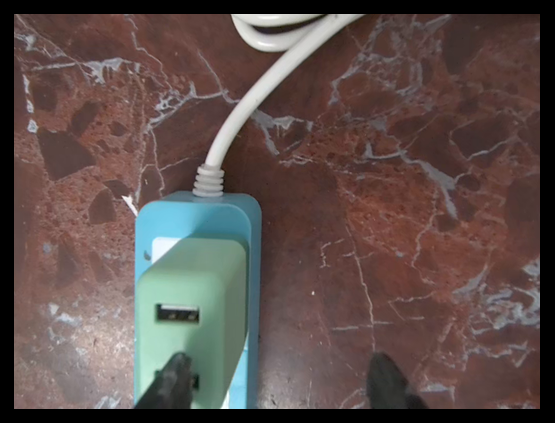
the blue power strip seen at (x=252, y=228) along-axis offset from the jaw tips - 5.6 cm.
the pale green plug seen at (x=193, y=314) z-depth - 9.8 cm.
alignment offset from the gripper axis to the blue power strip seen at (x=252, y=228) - 0.8 cm left / 0.3 cm up.
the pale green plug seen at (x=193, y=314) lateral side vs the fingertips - Left.
